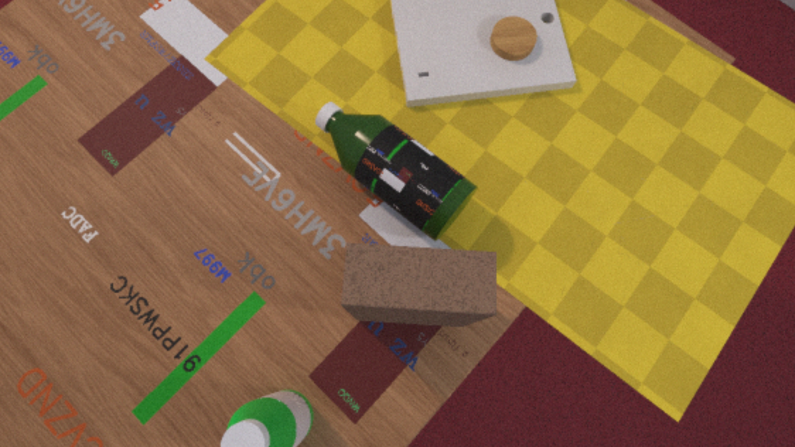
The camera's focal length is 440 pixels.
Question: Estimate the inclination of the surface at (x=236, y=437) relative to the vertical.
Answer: Approximately 90 degrees

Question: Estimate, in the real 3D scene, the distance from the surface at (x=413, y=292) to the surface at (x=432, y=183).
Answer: Approximately 143 mm

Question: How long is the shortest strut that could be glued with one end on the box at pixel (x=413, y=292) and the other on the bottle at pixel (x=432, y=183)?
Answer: Approximately 36 mm

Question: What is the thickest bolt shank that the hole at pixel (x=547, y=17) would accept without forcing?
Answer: Approximately 16 mm

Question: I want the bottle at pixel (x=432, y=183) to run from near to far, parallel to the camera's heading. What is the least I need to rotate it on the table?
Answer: Approximately 54 degrees

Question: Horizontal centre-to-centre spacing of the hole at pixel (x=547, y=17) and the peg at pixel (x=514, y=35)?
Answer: Approximately 56 mm

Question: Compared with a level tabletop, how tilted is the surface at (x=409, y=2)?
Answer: Approximately 0 degrees

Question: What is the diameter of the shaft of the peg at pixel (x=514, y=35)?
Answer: Approximately 52 mm

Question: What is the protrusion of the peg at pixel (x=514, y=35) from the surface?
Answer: Approximately 12 mm

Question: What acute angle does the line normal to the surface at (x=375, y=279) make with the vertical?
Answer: Approximately 0 degrees

